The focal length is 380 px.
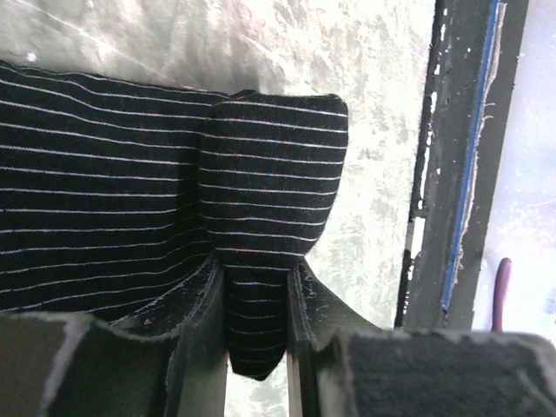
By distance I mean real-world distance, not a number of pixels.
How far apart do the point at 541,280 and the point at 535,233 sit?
0.119 m

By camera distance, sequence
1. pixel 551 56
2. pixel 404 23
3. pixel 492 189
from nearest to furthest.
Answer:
pixel 404 23
pixel 492 189
pixel 551 56

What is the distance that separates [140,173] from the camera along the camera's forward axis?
0.383ft

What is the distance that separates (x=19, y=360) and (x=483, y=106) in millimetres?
308

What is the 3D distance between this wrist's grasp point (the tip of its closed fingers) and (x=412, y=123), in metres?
0.139

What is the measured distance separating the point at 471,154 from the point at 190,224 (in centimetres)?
23.6

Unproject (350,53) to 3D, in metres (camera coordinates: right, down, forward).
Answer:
(0.035, -0.075, 0.182)

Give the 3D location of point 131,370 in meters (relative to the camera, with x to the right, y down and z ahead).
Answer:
(-0.012, 0.014, 0.031)

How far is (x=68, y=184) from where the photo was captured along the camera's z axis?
0.107 metres

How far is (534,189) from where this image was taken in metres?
0.402

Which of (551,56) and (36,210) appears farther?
(551,56)

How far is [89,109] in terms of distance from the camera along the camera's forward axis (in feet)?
0.353

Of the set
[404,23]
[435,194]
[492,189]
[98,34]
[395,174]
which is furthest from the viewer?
[492,189]

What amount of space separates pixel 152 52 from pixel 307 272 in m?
0.087

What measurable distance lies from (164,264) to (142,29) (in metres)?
0.077

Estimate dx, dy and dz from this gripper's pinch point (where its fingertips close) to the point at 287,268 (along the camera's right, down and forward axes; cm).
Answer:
(0.9, 0.1, -3.0)

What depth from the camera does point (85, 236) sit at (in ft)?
0.368

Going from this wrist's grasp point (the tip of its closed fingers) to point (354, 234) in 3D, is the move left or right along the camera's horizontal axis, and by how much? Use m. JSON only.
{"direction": "right", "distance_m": 0.050}

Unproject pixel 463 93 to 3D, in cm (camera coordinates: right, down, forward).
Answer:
(12.9, -8.0, 25.9)

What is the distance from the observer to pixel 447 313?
1.055ft

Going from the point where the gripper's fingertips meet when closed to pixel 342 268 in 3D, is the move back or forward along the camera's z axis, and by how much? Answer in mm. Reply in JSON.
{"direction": "forward", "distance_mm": 68}

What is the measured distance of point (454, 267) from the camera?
0.307 meters

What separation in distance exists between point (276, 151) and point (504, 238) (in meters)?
0.349

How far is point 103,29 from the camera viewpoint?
0.368 feet

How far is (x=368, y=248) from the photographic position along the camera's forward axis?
231 millimetres

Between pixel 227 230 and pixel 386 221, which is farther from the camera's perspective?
pixel 386 221
